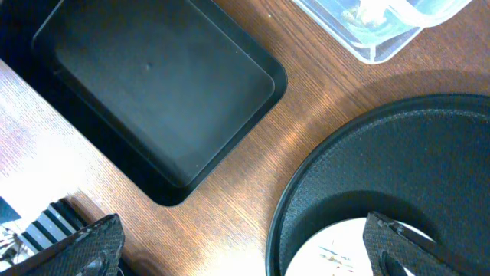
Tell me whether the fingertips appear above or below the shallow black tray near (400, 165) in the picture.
below
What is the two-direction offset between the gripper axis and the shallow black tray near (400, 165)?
17.1 cm to the right, 7.4 cm down
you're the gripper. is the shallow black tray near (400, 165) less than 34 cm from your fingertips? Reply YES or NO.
YES
